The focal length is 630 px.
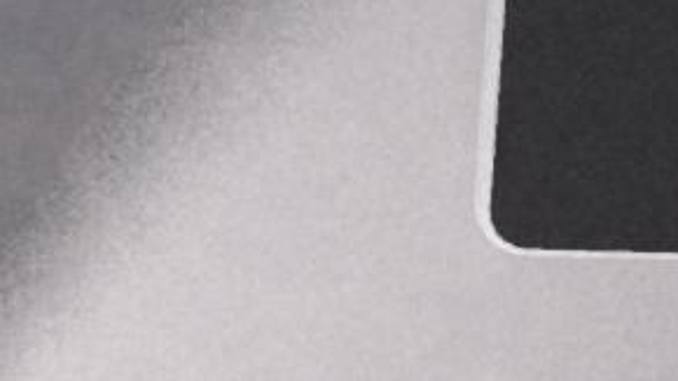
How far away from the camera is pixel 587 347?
0.475 ft

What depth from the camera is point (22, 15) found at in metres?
0.13

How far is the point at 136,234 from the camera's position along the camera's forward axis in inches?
5.49

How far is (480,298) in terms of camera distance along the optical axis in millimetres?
142

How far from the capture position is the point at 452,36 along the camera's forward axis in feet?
0.41

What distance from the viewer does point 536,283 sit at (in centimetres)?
14.1
